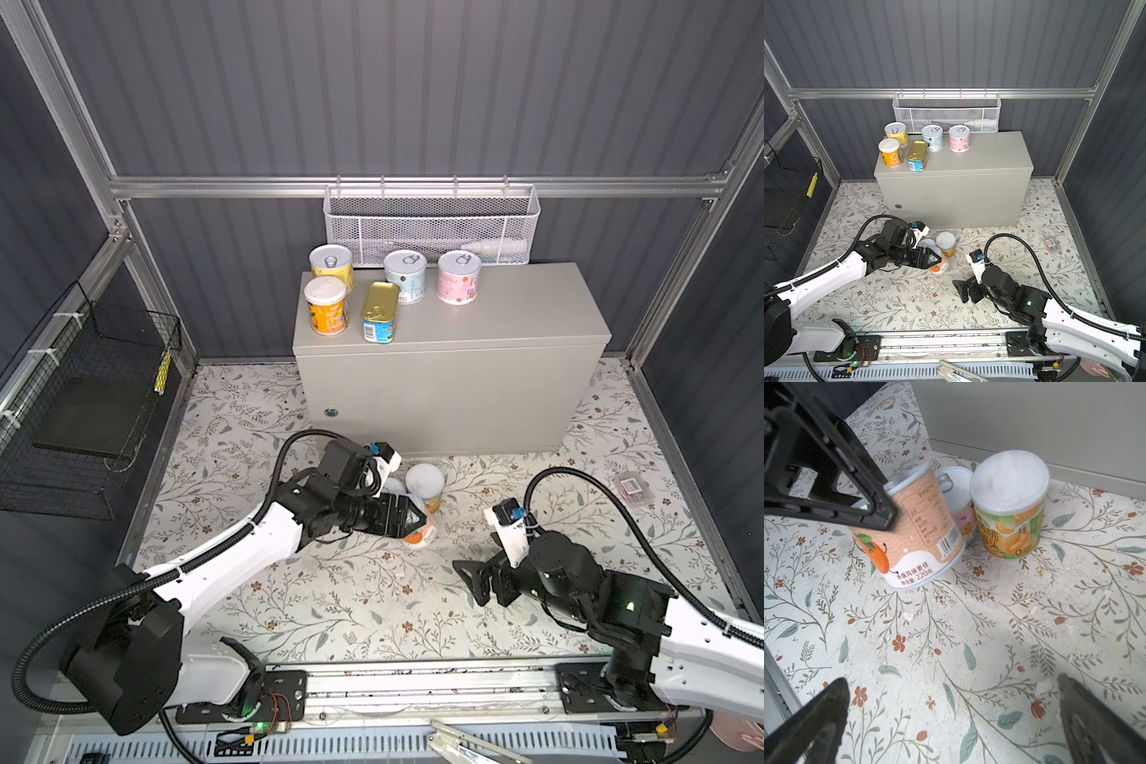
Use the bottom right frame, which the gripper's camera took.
Prompt: You're looking through the wrist camera. How would you move to aim straight at the tilted orange can at x=922, y=536?
Response: left: 2.0 cm and up: 4.1 cm

Prompt: How far in the gripper's pointing direction does the tilted orange can at x=922, y=536 lie beyond the fingertips?
Response: 7.4 cm

